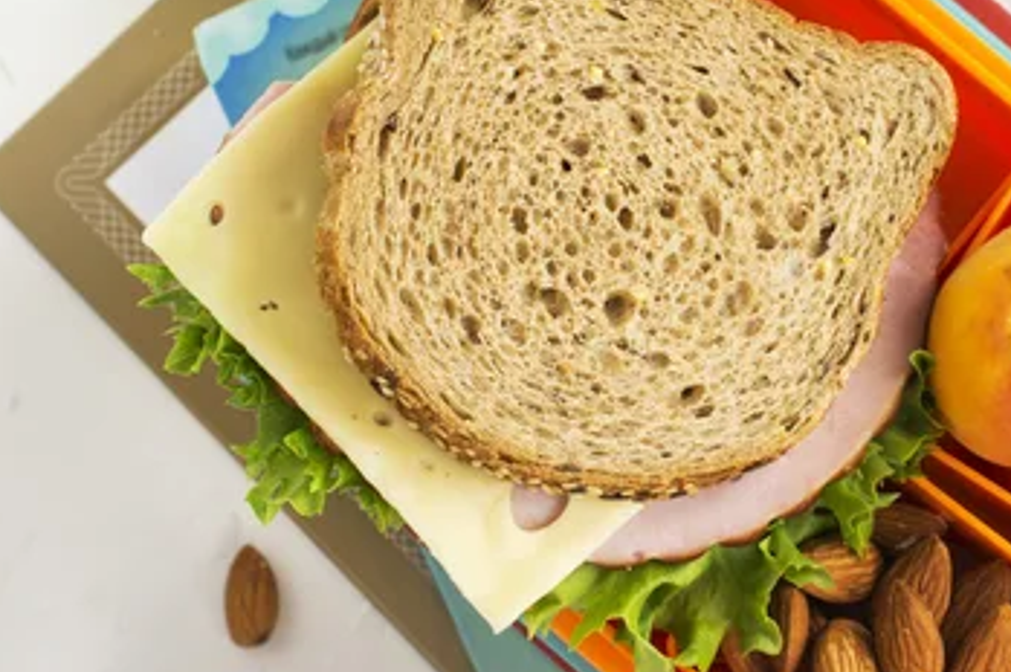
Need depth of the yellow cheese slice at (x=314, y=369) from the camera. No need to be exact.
40 centimeters
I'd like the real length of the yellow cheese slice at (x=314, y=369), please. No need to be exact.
10 centimeters
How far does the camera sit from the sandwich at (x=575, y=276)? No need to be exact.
39 centimeters
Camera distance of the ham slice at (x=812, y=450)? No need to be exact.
42 centimeters
